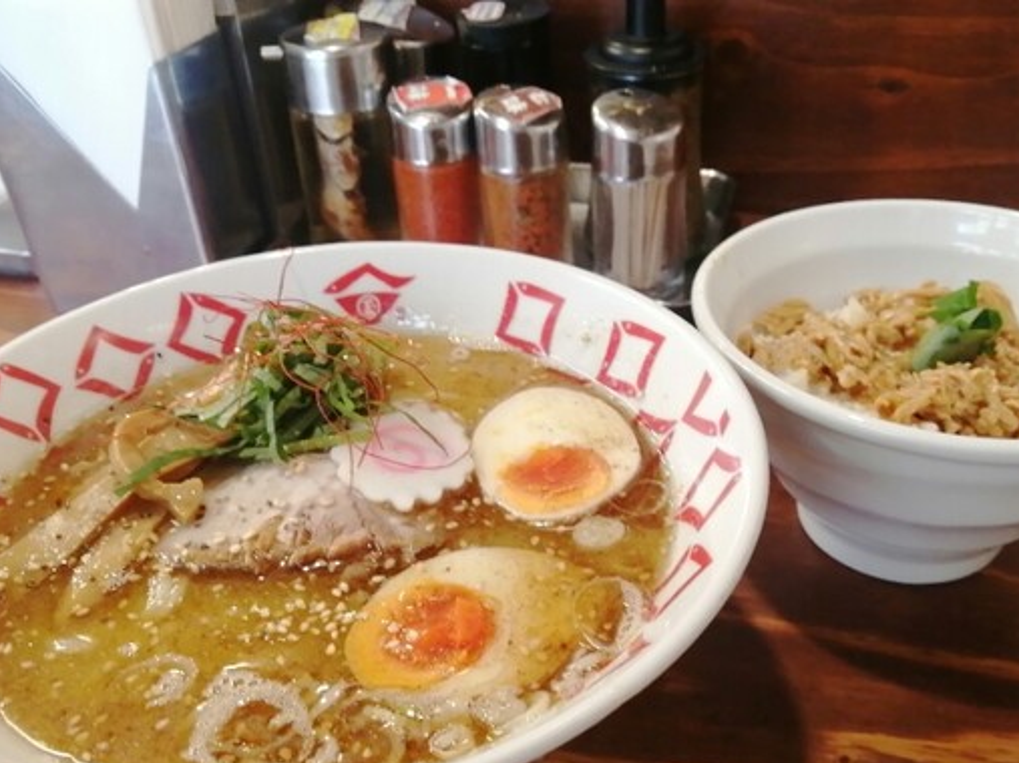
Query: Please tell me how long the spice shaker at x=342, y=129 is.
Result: About 8.7 centimetres.
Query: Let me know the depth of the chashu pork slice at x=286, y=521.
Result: About 41.5 centimetres.
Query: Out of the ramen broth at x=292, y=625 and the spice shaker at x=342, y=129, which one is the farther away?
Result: The spice shaker.
